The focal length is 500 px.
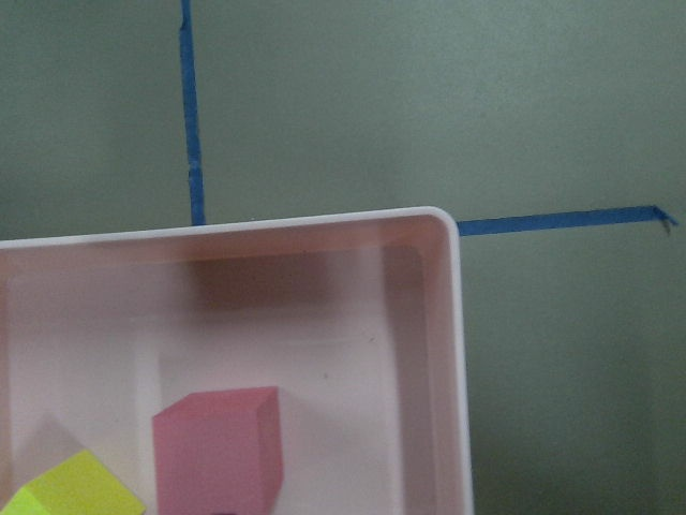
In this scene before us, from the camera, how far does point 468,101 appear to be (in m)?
0.340

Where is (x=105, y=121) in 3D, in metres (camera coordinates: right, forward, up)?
(-0.176, 0.365, 0.099)

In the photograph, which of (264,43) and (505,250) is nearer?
(505,250)

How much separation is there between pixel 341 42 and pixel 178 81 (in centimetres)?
12.2

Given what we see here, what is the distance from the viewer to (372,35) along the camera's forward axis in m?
0.349

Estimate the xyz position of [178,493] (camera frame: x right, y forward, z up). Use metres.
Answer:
(-0.094, 0.282, -0.135)

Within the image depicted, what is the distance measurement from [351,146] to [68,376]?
0.854 feet

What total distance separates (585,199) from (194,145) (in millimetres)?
274

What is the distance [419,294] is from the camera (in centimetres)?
33.5

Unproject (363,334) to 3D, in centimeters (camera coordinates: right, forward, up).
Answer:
(1.3, 33.7, -5.3)

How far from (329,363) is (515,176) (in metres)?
0.179

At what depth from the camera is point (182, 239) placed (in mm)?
263

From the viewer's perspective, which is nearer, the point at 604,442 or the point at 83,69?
the point at 604,442

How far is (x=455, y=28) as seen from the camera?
34.4cm

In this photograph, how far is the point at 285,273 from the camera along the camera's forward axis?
34.4 cm

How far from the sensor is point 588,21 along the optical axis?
0.335 metres

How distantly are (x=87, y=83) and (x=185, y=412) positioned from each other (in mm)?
253

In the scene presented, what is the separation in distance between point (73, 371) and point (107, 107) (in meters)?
0.194

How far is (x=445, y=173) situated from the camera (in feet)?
1.115

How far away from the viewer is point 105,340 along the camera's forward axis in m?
0.354
